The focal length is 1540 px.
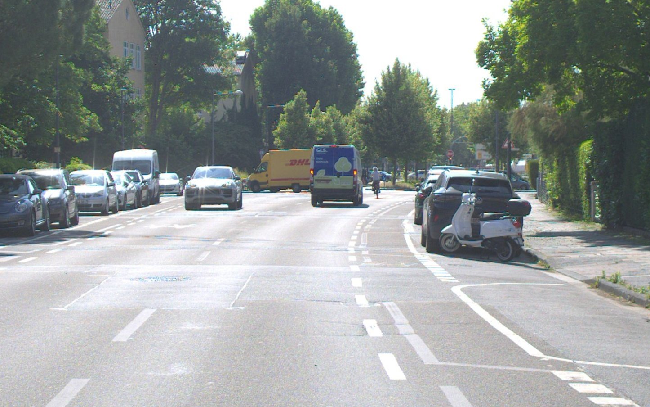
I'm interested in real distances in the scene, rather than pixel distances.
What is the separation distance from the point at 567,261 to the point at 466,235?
213 cm

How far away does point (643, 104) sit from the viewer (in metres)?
38.4

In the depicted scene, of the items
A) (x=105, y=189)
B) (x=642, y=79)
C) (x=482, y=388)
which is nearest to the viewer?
(x=482, y=388)

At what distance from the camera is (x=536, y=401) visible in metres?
10.3

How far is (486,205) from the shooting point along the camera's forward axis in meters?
28.4

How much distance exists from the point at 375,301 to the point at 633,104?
22844 millimetres

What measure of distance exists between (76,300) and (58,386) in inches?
263

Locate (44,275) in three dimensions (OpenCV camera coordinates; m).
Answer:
(-3.80, 0.97, 20.83)

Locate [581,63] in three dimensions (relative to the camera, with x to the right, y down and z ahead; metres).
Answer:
(5.99, -3.25, 36.04)

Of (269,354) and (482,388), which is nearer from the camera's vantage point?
(482,388)

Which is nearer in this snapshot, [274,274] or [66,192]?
[274,274]

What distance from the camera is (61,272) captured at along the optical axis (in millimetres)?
21962

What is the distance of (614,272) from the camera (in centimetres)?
2501

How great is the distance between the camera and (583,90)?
41.0 m

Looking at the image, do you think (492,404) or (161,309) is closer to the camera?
(492,404)

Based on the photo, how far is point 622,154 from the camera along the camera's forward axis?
123ft

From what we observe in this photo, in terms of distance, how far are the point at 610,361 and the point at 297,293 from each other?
6.56 metres

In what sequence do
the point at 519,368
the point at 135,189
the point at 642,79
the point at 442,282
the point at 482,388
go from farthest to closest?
the point at 135,189, the point at 642,79, the point at 442,282, the point at 519,368, the point at 482,388

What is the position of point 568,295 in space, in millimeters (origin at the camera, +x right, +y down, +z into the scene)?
(3163, 1184, 20076)

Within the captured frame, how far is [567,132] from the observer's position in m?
47.7

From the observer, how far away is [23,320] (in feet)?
48.8

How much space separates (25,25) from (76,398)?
3060cm

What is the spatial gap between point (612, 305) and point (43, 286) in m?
7.03
